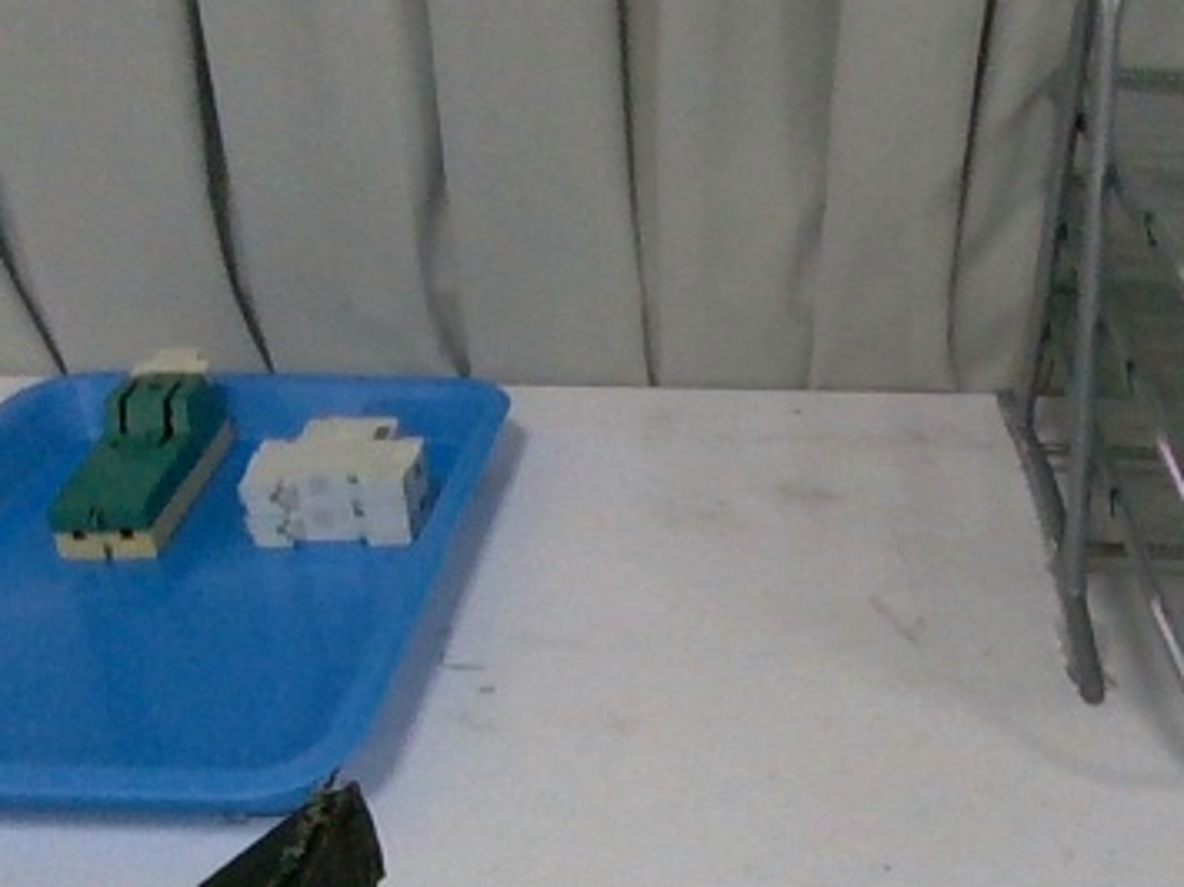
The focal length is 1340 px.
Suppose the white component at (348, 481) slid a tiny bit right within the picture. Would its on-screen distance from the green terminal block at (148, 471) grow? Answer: Yes.
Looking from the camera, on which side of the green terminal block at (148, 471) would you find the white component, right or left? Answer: Right.
